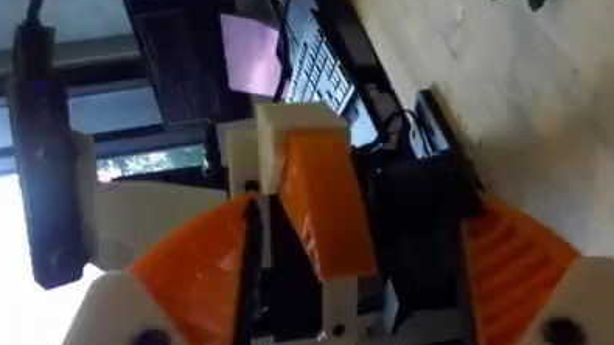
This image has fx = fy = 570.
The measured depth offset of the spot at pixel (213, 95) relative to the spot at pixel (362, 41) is 1609 mm.
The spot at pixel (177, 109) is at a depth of 2386 mm.
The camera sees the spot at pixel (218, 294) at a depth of 126 mm.
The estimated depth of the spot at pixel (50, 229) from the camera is 334 mm.
